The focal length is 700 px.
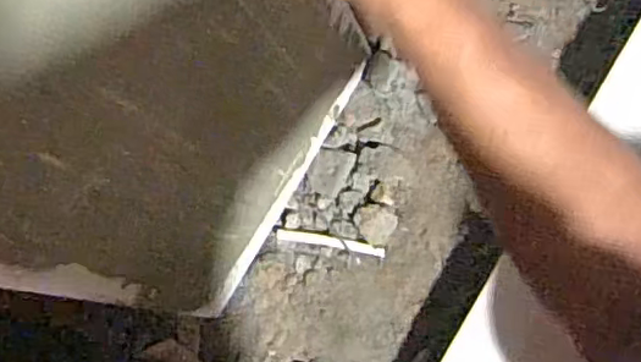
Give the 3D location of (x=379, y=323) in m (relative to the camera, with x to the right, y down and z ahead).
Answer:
(0.058, 0.141, 0.679)

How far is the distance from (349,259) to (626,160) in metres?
0.377

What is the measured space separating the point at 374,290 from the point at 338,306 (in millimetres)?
38

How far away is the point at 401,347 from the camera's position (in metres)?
0.675

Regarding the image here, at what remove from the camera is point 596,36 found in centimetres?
68.5

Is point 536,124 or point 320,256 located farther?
point 320,256

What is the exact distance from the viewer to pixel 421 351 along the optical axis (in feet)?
2.202

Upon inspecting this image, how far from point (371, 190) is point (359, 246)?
2.20 inches

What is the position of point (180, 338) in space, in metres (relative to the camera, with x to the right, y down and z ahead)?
(-0.138, 0.155, 0.679)

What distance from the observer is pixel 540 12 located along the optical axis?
68.7 cm

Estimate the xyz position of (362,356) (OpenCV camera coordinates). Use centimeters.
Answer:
(4.1, 17.3, 67.5)

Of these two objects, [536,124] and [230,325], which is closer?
[536,124]

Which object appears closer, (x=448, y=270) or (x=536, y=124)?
(x=536, y=124)

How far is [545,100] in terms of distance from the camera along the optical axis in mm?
333

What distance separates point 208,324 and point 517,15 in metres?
0.425

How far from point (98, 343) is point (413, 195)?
0.335 meters

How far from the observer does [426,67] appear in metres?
0.330

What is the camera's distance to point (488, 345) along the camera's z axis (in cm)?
60.3

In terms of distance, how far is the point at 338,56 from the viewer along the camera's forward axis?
2.068ft

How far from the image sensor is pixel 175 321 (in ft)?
2.236

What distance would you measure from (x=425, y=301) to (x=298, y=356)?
136mm
